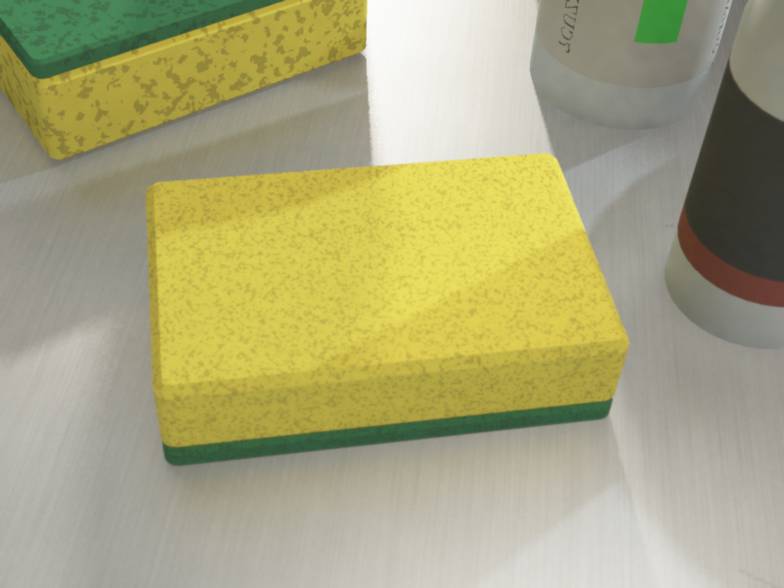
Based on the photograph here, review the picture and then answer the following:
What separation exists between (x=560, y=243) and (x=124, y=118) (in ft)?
0.419

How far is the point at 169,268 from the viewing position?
0.835 feet

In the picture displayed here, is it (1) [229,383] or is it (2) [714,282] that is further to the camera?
(2) [714,282]

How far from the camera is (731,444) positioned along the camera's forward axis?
0.858ft

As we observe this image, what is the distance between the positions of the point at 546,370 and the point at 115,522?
9.5 cm

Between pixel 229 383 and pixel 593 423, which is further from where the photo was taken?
pixel 593 423

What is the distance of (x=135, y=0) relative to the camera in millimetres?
311

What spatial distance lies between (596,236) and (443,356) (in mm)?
82

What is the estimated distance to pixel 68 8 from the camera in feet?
1.008

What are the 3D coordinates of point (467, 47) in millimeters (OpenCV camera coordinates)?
(23, -76, 361)

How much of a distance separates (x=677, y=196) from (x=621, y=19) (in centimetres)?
5.0

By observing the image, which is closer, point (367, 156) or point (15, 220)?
point (15, 220)

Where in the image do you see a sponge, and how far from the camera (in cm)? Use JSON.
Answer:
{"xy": [374, 307], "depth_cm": 24.9}

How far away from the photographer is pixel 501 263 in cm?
26.0

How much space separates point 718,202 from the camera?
0.261 m

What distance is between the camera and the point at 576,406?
259 mm

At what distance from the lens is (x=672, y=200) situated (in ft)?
1.039

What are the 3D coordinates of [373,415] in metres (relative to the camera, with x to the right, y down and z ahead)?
(-0.004, 0.026, 0.248)
